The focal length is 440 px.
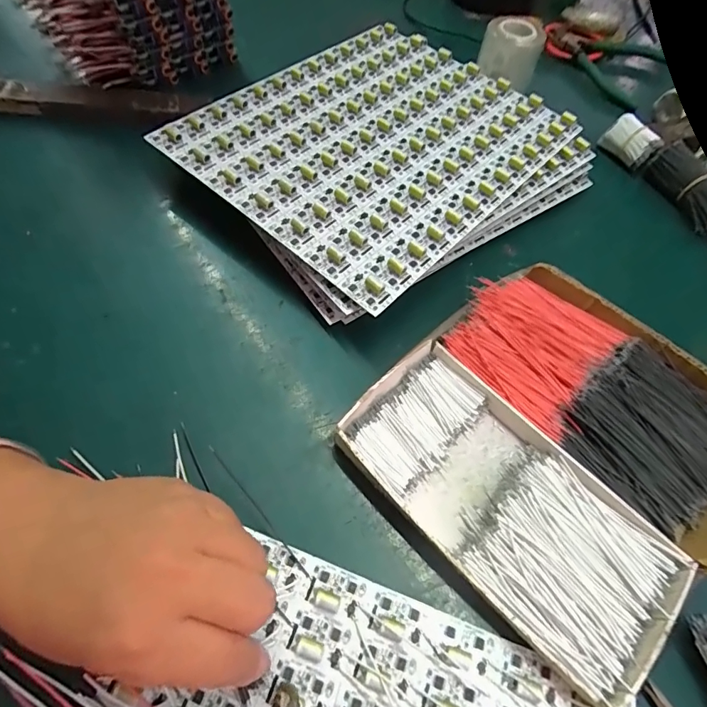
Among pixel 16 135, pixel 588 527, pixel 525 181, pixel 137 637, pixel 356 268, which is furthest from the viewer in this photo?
pixel 16 135

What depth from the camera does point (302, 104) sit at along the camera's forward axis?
377mm

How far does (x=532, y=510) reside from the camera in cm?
24.4

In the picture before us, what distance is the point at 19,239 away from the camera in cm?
34.0

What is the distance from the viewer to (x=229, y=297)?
0.324m

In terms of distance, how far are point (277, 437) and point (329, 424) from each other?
0.034 meters

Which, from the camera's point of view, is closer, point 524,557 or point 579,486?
point 524,557

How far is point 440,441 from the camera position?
27.1 cm

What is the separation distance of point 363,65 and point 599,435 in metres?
0.376

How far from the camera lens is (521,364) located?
0.960 feet

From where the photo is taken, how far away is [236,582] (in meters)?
0.179

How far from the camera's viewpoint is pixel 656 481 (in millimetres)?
259

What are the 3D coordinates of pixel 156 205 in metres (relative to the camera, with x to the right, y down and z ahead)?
(-0.162, -0.121, 0.363)

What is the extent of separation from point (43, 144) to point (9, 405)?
27.3cm

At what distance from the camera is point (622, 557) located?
0.237 meters

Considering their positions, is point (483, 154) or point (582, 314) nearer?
point (582, 314)

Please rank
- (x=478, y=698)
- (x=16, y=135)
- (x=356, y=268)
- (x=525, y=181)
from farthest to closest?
(x=16, y=135) → (x=525, y=181) → (x=356, y=268) → (x=478, y=698)

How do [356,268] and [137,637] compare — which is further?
[356,268]

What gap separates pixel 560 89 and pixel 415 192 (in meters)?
0.333

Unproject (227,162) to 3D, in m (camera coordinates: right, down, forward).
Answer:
(-0.096, -0.145, 0.336)

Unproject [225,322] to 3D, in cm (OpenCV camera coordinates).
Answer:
(-8.9, -2.2, 31.1)

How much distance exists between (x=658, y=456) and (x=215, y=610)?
0.841ft

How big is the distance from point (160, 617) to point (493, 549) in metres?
0.160
